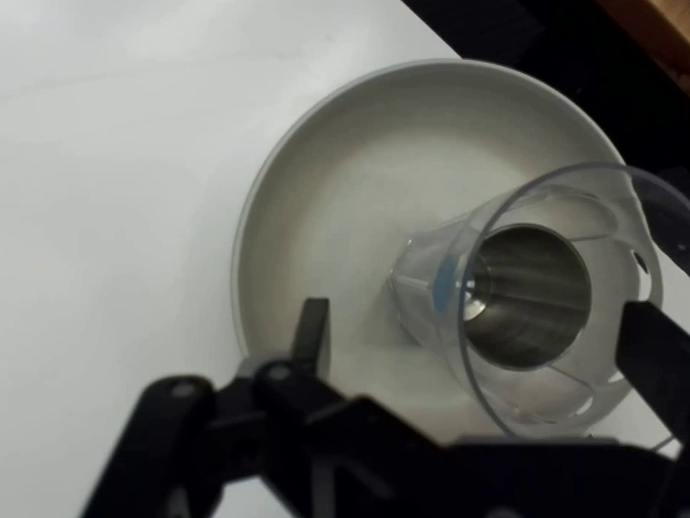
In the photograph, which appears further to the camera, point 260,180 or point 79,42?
point 79,42

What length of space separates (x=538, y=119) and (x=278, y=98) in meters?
0.145

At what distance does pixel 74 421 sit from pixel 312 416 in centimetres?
24.7

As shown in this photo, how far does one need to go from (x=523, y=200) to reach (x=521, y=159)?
0.432 feet

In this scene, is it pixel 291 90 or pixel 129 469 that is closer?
pixel 129 469

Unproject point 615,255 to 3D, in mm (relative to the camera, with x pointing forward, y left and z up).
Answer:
(209, -108, 1)

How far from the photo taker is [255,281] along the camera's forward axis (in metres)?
0.274

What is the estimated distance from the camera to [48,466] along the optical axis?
0.292 meters

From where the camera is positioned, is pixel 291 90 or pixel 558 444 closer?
pixel 558 444

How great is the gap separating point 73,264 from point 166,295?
49mm

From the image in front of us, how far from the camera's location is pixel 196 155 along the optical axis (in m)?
0.301

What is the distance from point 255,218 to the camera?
0.869 ft

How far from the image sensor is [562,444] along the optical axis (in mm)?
94

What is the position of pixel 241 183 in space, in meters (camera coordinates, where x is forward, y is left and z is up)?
(0.303, 0.057, 0.042)

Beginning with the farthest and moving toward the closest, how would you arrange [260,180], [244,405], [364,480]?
1. [260,180]
2. [244,405]
3. [364,480]

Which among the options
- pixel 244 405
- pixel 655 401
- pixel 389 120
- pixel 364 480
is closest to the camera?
pixel 364 480

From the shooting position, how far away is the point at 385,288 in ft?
1.002

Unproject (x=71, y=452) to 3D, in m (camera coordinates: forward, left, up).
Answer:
(0.293, 0.144, -0.102)

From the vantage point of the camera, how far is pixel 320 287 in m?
0.299

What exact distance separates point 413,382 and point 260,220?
0.126 m

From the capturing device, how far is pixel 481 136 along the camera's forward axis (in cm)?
30.5

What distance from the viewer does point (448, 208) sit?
0.311 m

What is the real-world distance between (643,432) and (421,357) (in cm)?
15.9
